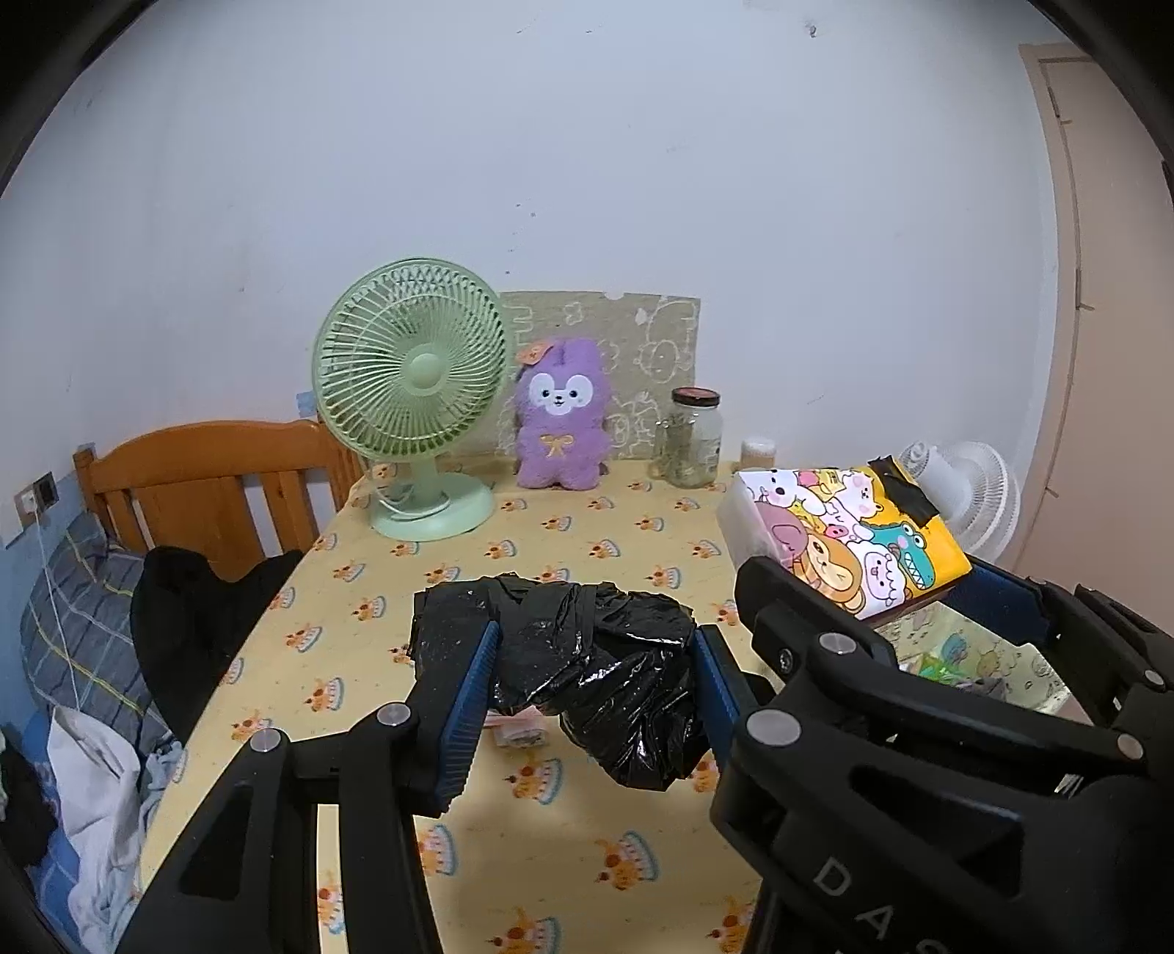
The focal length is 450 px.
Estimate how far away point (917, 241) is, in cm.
58.9
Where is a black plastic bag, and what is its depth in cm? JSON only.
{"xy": [601, 657], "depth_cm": 10.7}
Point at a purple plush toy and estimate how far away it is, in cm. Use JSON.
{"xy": [560, 398], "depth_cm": 61.6}
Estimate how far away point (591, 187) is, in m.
0.55
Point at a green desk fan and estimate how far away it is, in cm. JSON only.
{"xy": [409, 352], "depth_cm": 38.4}
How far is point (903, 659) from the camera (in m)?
0.30
